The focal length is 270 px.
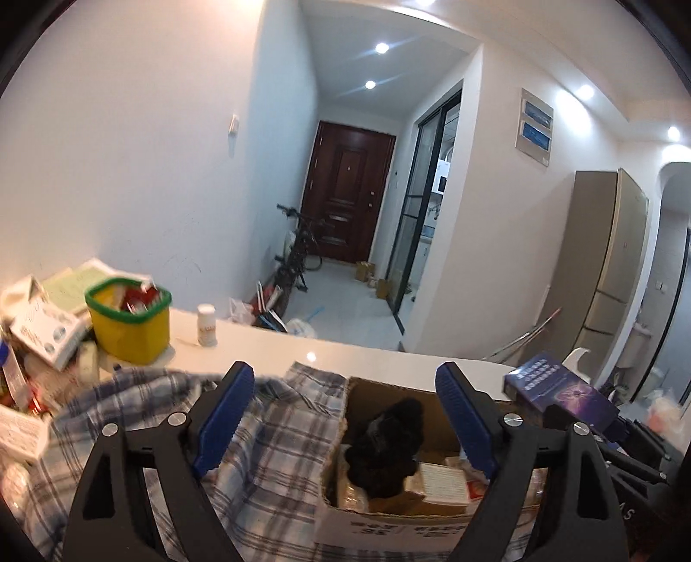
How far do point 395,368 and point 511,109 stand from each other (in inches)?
69.99

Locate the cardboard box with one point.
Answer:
(389, 525)

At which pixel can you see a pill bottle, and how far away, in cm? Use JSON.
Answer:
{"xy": [206, 324], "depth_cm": 37.7}

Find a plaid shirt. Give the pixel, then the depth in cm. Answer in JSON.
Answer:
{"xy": [268, 441], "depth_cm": 24.7}

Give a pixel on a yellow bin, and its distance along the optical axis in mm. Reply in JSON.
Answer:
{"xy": [130, 324], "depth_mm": 253}

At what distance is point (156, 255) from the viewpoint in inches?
28.17

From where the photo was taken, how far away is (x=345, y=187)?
381.0 cm

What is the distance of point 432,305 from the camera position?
1.586 meters

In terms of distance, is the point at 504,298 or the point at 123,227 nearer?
the point at 123,227

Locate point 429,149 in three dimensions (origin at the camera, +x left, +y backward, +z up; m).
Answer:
(-0.853, -2.303, 1.429)

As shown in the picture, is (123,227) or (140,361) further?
(123,227)

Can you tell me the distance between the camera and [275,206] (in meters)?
2.297

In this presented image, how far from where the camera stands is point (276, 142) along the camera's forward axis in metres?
1.758

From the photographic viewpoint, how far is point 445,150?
83.76 inches

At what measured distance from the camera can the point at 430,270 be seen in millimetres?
1691

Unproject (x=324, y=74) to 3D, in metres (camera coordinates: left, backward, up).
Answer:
(0.235, -2.272, 2.477)

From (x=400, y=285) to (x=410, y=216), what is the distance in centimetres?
74.2

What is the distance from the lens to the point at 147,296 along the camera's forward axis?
0.942 feet

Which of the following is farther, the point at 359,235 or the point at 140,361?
the point at 359,235

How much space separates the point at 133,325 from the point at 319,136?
4056 mm

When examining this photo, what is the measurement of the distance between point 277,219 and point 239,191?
1190mm
